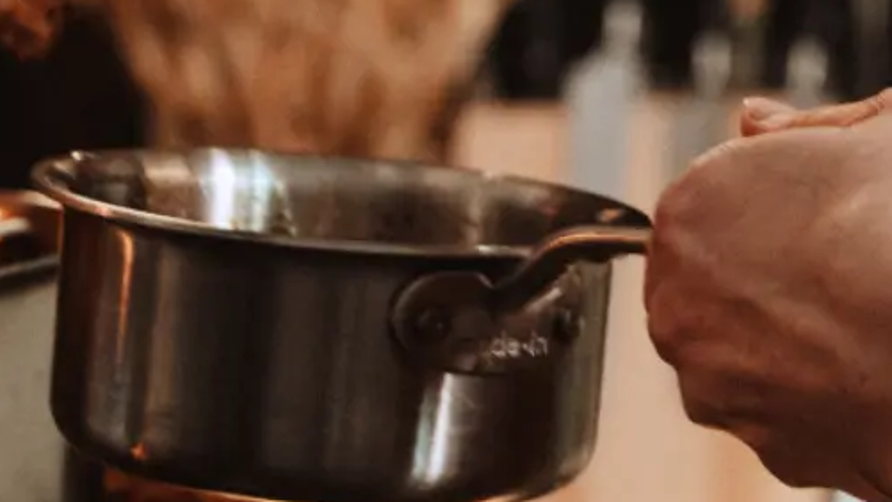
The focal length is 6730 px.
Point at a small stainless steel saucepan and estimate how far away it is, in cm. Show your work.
Location: (332, 323)
Endpoints: (59, 301), (600, 346)
Size in the image = √((600 − 59)² + (346 − 301)²) = 543 px
True size ≈ 14.0 cm
Distance = focal length × true size ÷ size in the image = 6730 × 14.0 ÷ 543 = 173.5 cm
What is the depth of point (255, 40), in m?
3.166
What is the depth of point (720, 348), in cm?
174.4
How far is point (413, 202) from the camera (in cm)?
182.8
